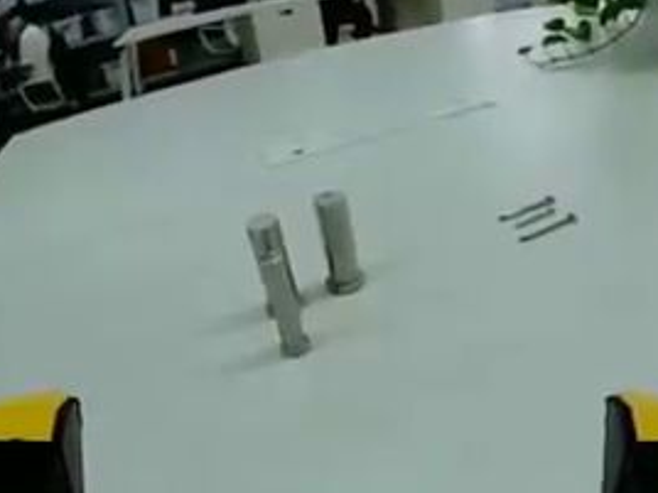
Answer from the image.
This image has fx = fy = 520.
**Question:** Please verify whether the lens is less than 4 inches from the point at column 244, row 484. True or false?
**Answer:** False

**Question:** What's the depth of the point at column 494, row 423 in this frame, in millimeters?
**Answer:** 225 millimeters

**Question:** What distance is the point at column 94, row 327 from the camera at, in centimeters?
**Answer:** 33.8 centimeters

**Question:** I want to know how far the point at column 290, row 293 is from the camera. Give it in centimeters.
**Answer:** 29.6 centimeters

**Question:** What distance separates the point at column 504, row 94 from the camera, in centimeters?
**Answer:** 62.2 centimeters

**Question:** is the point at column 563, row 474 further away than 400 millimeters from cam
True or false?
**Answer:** False

